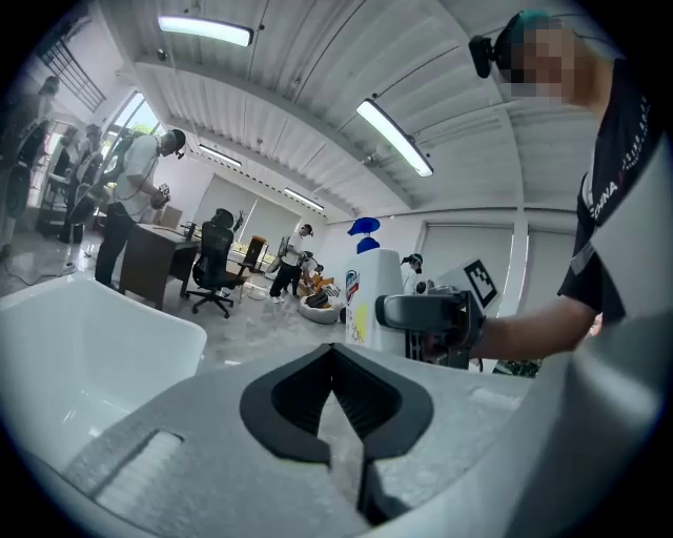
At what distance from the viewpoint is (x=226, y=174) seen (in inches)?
159.25

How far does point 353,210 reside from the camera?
14.735 ft

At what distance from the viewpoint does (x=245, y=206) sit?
4.491 metres

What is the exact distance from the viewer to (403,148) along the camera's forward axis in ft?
4.868

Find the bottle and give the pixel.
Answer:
(373, 298)

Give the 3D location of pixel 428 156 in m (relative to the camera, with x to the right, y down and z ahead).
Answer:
(1.267, -1.509, 1.706)

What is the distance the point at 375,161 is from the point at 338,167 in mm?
1146

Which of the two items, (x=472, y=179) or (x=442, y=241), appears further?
(x=442, y=241)

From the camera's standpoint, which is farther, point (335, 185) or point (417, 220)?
point (335, 185)

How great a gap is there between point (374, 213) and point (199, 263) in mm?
3852

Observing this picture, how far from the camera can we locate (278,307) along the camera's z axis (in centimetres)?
290.3

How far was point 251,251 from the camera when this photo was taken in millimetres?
4800

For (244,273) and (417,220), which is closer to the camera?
(244,273)

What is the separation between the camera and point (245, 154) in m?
2.938

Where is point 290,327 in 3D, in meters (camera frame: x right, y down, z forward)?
(-0.679, 0.928, 2.287)

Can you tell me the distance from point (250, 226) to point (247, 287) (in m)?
2.378

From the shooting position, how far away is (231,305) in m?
2.036

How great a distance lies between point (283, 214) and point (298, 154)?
2471 millimetres
